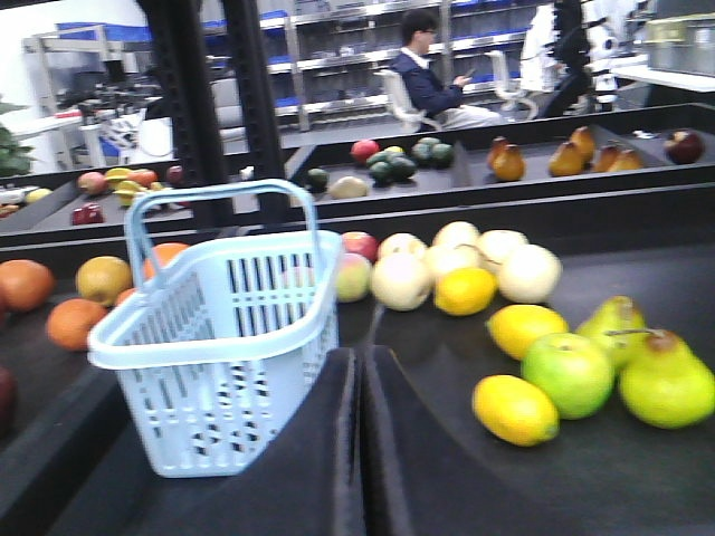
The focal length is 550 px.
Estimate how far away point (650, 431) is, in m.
0.502
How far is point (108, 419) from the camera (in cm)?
55.0
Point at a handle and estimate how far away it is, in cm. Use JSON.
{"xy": [140, 246], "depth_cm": 55.8}
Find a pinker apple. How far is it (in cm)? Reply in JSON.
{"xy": [353, 273], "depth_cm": 81.7}
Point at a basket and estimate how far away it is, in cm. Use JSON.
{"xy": [217, 346], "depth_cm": 43.0}
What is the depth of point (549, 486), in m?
0.458
